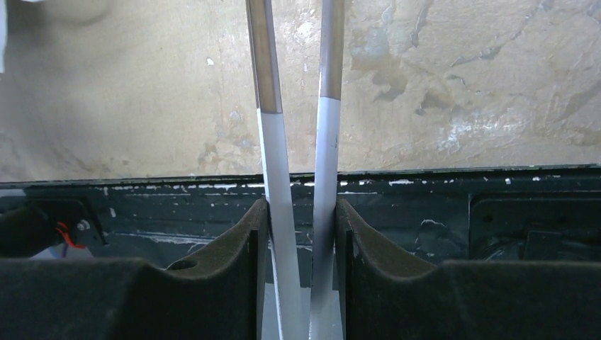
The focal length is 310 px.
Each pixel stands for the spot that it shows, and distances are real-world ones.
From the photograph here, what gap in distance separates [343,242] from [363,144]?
130 millimetres

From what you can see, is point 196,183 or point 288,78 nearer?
point 288,78

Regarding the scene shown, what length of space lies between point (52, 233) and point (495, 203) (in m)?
0.50

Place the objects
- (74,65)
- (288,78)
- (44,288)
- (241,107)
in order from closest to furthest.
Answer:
1. (44,288)
2. (288,78)
3. (241,107)
4. (74,65)

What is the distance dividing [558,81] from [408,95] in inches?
3.12

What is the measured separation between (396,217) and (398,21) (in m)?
0.14

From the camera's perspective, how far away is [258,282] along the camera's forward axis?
0.315 feet

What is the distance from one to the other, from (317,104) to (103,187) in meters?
0.28

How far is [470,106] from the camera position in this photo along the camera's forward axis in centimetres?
18.8

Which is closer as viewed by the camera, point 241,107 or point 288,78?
point 288,78

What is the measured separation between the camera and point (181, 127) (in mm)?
275

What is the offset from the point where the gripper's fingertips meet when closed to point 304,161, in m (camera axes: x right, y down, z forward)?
(0.000, -0.026, 0.096)

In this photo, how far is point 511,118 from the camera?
0.599 feet

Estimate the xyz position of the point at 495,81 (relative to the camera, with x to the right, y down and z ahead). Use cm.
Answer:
(11.1, -5.4, 17.7)

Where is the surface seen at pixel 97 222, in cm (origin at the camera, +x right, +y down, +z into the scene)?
(-26.0, 6.0, 37.7)

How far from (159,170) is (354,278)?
28.1cm

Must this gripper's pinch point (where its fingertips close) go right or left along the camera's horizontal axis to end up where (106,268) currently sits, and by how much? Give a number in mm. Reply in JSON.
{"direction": "left", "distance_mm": 21}

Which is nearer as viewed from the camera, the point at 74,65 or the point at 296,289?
the point at 296,289

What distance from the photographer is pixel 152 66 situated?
0.844 ft

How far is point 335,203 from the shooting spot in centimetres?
13.6

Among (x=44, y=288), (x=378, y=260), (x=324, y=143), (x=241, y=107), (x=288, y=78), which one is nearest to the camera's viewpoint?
(x=44, y=288)

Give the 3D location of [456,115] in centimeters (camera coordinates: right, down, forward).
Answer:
(9.5, -3.7, 19.3)

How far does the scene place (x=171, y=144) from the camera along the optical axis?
0.944ft

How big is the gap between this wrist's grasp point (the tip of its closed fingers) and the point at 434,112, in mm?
111

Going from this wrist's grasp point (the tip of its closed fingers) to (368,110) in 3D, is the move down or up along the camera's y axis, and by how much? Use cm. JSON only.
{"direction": "up", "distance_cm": 5.9}

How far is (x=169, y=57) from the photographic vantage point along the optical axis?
247 mm

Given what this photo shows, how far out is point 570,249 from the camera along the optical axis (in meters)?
0.20
